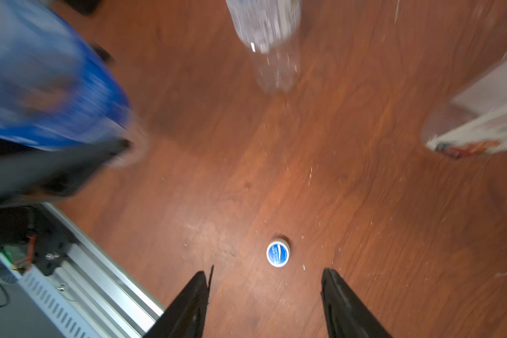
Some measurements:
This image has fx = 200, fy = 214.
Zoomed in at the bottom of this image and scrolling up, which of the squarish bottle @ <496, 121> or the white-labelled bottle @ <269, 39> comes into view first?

The squarish bottle.

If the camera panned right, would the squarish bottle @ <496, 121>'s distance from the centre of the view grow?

No.

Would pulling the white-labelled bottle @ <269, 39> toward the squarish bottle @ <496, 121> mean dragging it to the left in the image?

No.

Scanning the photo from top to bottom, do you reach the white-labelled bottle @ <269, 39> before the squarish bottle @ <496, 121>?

Yes.

